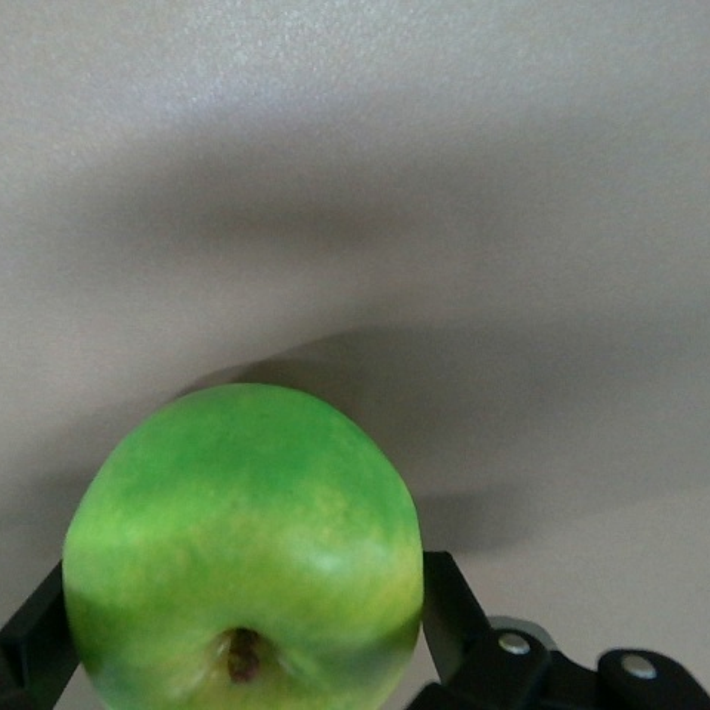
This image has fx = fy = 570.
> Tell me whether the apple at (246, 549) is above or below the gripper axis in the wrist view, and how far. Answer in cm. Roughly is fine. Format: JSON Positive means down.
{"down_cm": -3}
